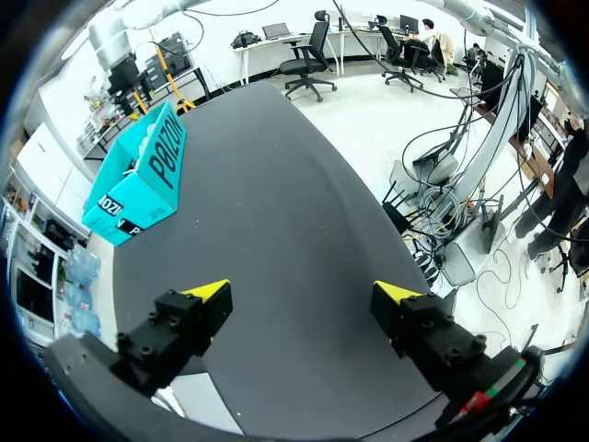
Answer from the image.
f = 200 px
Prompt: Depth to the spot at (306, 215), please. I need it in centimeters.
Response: 35.4 centimeters.

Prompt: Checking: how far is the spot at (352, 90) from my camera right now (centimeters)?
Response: About 203.2 centimeters from the camera.

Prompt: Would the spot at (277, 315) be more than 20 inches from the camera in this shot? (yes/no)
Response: No

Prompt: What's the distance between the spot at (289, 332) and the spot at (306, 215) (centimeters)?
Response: I get 20.5 centimeters.

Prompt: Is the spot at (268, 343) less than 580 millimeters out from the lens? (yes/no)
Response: Yes

